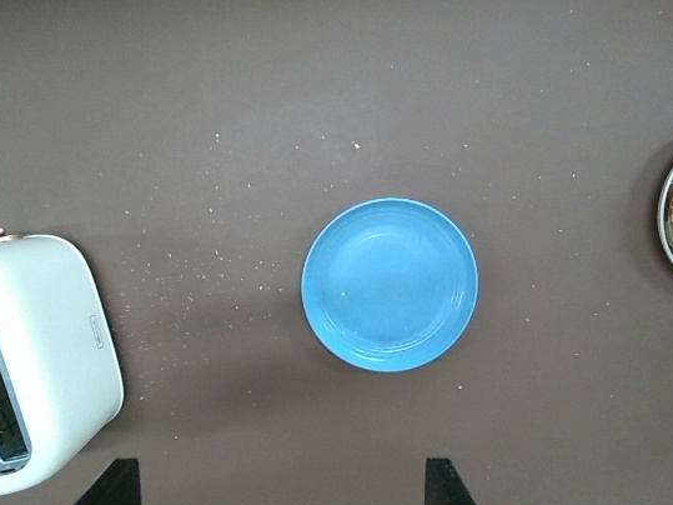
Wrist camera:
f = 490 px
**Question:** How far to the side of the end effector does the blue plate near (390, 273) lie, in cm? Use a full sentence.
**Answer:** The lateral move that lines the hand up with the blue plate near (390, 273) is 9.6 centimeters to the right.

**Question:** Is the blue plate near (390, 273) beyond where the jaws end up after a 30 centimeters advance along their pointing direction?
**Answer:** Yep.

